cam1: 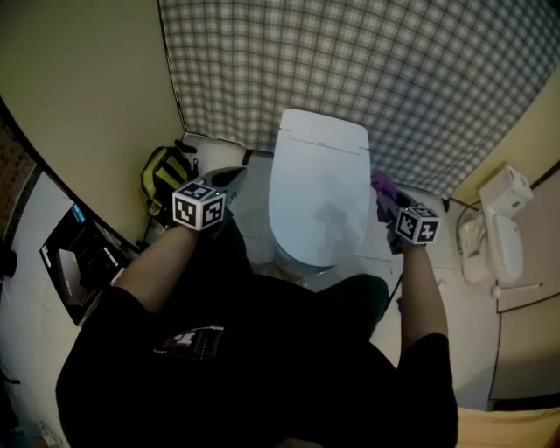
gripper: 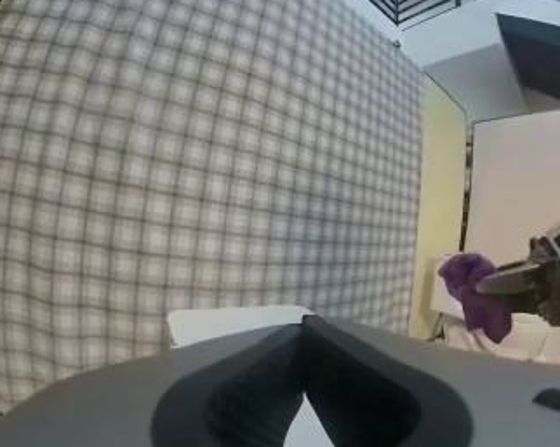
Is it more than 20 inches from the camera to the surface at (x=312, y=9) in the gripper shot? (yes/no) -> yes
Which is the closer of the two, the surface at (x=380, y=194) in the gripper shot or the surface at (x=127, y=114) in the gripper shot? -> the surface at (x=127, y=114) in the gripper shot
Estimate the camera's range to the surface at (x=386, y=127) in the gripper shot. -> 46.2 inches
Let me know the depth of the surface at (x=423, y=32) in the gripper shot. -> 87.5 inches
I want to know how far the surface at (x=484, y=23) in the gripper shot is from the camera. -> 65.2 inches
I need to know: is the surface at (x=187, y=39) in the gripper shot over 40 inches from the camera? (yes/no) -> no
